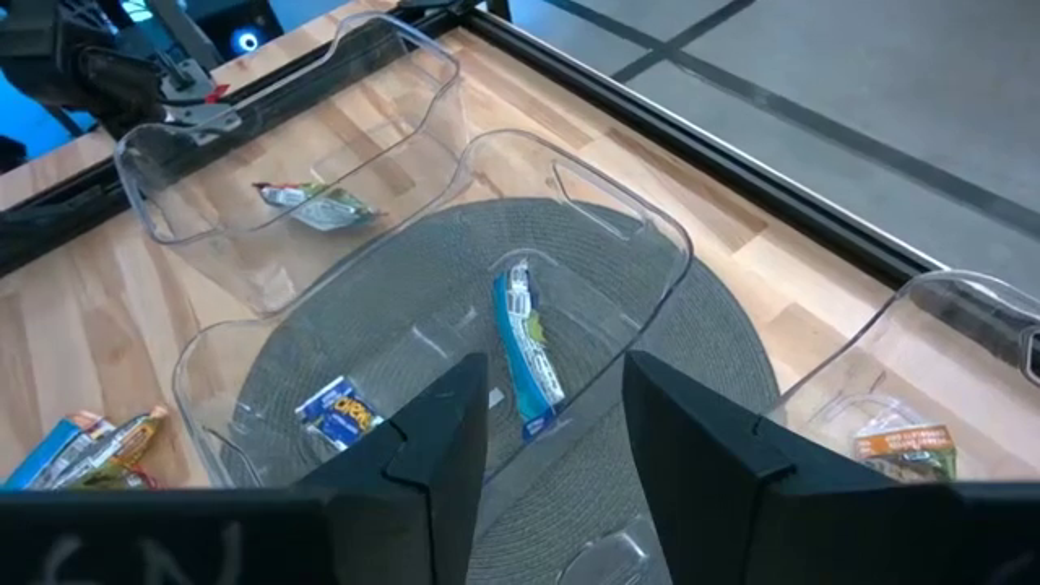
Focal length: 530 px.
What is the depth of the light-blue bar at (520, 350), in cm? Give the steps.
Actual size ≈ 2.5 cm
Edge pixels: (506, 354), (544, 344)
Size in pixels = √((544 − 506)² + (354 − 344)²) = 39 px
Depth = focal length × actual size / size in pixels = 530 × 2.5 / 39 = 34.0 cm
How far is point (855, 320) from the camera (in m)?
0.350
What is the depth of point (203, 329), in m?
0.431
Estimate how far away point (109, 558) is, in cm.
3.5
